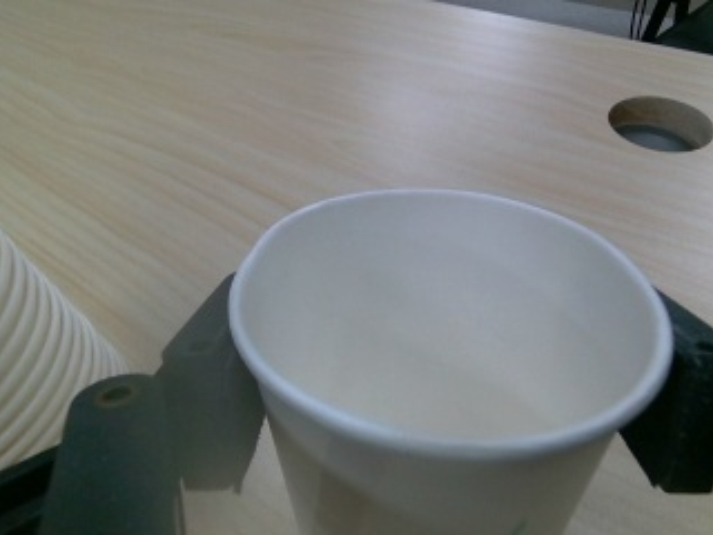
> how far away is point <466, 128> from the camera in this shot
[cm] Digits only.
25.1
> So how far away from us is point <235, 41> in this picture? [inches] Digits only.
13.8
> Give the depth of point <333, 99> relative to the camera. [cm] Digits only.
28.5
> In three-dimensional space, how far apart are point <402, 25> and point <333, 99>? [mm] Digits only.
102
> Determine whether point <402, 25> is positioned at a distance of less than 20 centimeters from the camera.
No
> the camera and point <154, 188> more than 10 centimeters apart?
Yes
